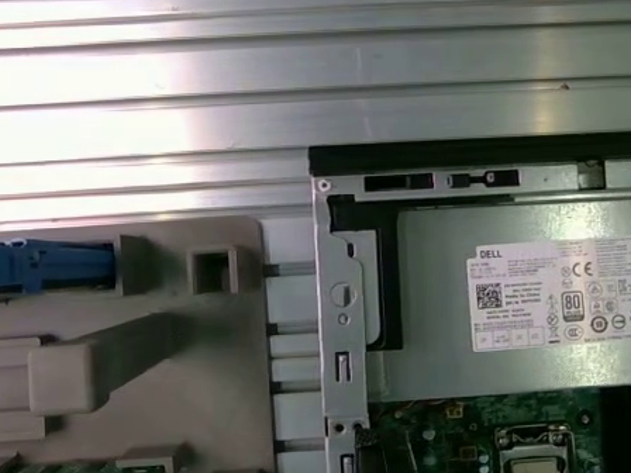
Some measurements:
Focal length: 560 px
(1) Based on this photo, what's the distance between the disk @ (26, 268) and the spot at pixel (134, 424)?
Solution: 16.8 cm.
(2) Looking at this photo, would you say the disk @ (26, 268) is nearer to the camera than the spot at pixel (134, 424)? Write 1 for yes and 0 for no.
Solution: 1
(3) Camera distance of the spot at pixel (496, 347)?
Solution: 21.9 cm.
